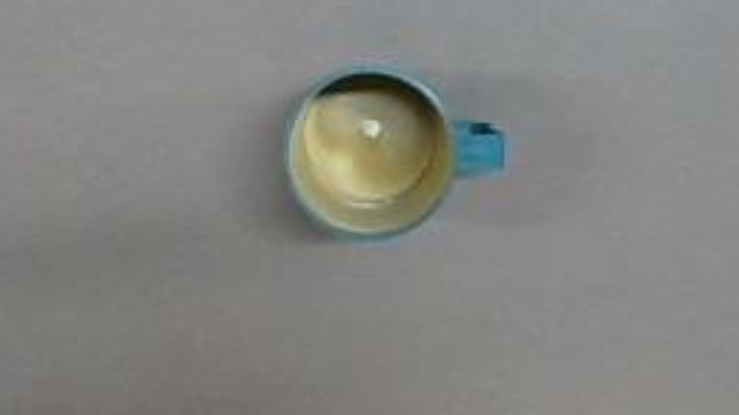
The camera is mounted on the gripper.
Input: Before the grasp: does the cup at (373,153) fit within a 7 centimetres grip aperture? Reply YES or NO.
Output: NO
Input: In the actual world, the cup at (373,153) is how far from the handle at (476,138)?
Output: about 6.0 centimetres
